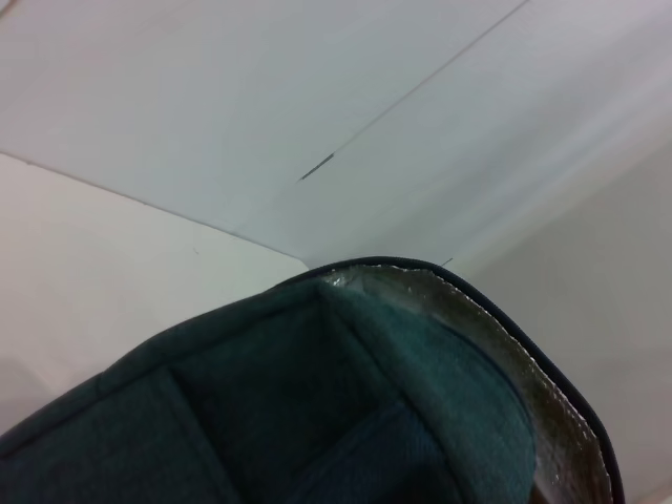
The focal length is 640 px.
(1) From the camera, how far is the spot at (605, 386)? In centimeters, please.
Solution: Its depth is about 157.0 centimeters.
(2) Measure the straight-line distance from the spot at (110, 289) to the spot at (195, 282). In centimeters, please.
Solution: It comes to 12.7 centimeters.
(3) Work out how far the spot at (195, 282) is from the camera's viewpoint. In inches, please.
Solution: Estimated at 22.2 inches.
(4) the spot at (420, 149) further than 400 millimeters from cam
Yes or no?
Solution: Yes
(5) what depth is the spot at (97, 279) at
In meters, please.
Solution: 0.434 meters, roughly.
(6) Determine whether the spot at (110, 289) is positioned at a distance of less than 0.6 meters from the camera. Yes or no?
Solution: Yes
